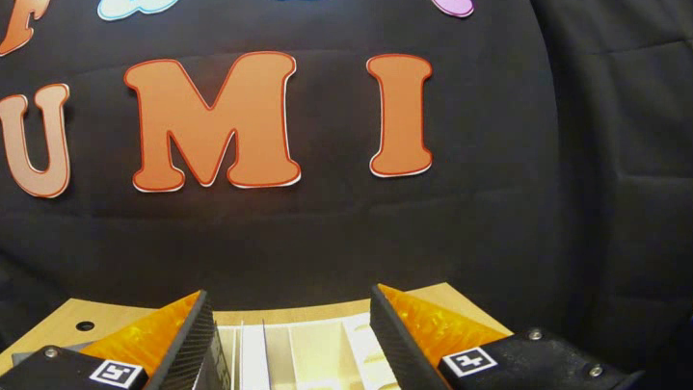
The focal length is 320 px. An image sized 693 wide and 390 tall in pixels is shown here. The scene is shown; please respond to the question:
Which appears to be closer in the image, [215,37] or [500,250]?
[215,37]

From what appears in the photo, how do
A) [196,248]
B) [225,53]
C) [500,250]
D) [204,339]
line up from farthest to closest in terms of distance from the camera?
[500,250]
[196,248]
[225,53]
[204,339]

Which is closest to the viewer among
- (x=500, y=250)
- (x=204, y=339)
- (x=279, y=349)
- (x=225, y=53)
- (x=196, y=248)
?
(x=204, y=339)

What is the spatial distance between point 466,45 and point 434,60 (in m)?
0.115

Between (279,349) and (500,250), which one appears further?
(500,250)

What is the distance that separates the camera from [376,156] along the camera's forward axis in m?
0.639

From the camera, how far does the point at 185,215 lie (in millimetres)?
581

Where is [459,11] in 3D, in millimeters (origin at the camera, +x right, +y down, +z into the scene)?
(317, -496, 607)

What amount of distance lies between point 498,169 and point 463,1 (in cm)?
49.2

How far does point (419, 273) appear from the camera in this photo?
2.515ft

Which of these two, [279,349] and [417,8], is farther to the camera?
[417,8]

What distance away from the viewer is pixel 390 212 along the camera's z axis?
0.686 meters

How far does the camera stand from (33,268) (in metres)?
0.482

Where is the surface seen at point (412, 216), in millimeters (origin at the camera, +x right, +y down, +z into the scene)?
(153, 57, 703)

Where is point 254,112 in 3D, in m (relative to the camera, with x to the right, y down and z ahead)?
(-0.171, -0.178, 0.547)

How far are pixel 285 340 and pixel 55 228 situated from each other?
2.069 ft

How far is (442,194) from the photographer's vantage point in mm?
707

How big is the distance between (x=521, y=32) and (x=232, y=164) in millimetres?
881

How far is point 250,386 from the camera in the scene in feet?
0.765

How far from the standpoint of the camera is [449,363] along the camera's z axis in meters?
0.078

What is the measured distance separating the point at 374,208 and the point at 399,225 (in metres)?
0.083

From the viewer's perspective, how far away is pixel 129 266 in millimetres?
592

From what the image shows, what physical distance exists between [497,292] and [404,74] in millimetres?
779
